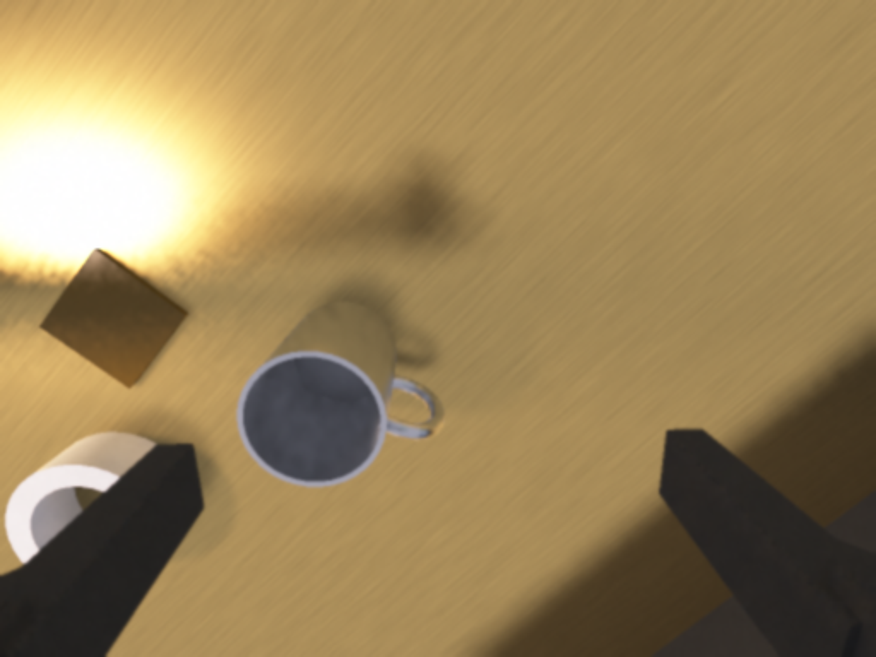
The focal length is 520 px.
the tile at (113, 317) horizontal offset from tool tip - 0.222 metres left
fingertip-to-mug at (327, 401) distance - 0.290 metres
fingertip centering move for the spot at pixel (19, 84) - 0.259 metres left, 0.113 metres up
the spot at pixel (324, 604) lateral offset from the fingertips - 0.091 metres left
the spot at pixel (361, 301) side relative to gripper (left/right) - left
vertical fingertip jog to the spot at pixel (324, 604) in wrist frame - 0.298 metres down
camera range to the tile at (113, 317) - 0.364 metres
